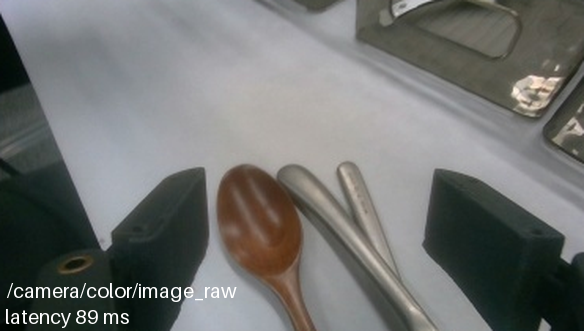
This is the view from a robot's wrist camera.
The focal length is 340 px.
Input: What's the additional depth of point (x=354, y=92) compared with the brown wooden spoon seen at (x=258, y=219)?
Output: 7.7 cm.
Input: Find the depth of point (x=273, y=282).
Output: 16.4 cm.
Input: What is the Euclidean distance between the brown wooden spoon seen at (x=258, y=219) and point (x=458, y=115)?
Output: 15.2 cm.
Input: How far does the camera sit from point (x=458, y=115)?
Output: 22.9 cm.
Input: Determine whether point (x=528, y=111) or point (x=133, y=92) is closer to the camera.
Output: Point (x=528, y=111).
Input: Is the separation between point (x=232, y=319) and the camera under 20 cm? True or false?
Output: True.
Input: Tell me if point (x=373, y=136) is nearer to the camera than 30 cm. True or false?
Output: True.
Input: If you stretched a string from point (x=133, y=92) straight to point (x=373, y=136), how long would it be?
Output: 19.2 cm.
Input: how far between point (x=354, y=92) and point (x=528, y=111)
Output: 10.9 cm.
